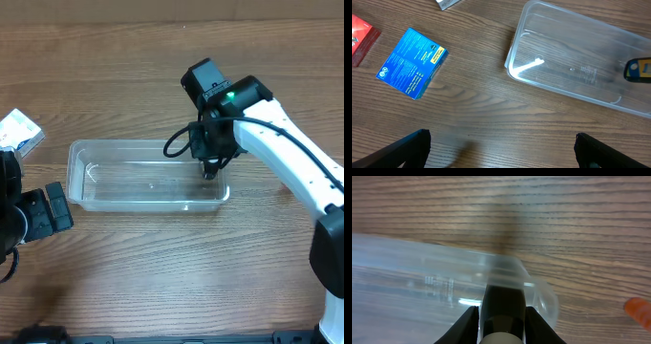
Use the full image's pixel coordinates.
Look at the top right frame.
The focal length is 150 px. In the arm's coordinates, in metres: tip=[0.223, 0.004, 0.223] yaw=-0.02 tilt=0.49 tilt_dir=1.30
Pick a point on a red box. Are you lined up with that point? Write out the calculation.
Red box: pixel (361, 39)
Spot straight below the gripper: (486, 101)
Error right in the image: about -0.227 m
Error up in the image: about 0.112 m
Image right, in the arm's axes = (cos(yaw), sin(yaw)) = (cos(-0.02), sin(-0.02)) = (1.000, -0.020)
Image up, in the arm's axes = (-sin(yaw), cos(yaw)) = (0.020, 1.000)
Move = error right * image right + error up * image up = -0.227 * (1.000, -0.020) + 0.112 * (0.020, 1.000) = (-0.225, 0.117) m
New position = tip + move = (0.223, 0.004) + (-0.225, 0.117) = (-0.002, 0.121) m
Distance to move = sqrt((-0.225)^2 + 0.117^2) = 0.254 m
Lined up (within 0.02 m)? 0.254 >= 0.02, so no
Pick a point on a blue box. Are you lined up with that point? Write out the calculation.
Blue box: pixel (412, 62)
Spot straight below the gripper: (486, 101)
Error right in the image: about -0.141 m
Error up in the image: about 0.074 m
Image right, in the arm's axes = (cos(yaw), sin(yaw)) = (cos(-0.02), sin(-0.02)) = (1.000, -0.020)
Image up, in the arm's axes = (-sin(yaw), cos(yaw)) = (0.020, 1.000)
Move = error right * image right + error up * image up = -0.141 * (1.000, -0.020) + 0.074 * (0.020, 1.000) = (-0.140, 0.077) m
New position = tip + move = (0.223, 0.004) + (-0.140, 0.077) = (0.083, 0.081) m
Distance to move = sqrt((-0.140)^2 + 0.077^2) = 0.160 m
Lined up (within 0.02 m)? 0.160 >= 0.02, so no
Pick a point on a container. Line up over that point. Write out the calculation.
Container: pixel (513, 65)
Spot straight below the gripper: (486, 101)
Error right in the image: about 0.056 m
Error up in the image: about 0.079 m
Image right, in the arm's axes = (cos(yaw), sin(yaw)) = (cos(-0.02), sin(-0.02)) = (1.000, -0.020)
Image up, in the arm's axes = (-sin(yaw), cos(yaw)) = (0.020, 1.000)
Move = error right * image right + error up * image up = 0.056 * (1.000, -0.020) + 0.079 * (0.020, 1.000) = (0.058, 0.078) m
New position = tip + move = (0.223, 0.004) + (0.058, 0.078) = (0.281, 0.082) m
Distance to move = sqrt(0.058^2 + 0.078^2) = 0.097 m
Lined up before moving (within 0.02 m)? 0.097 >= 0.02, so no
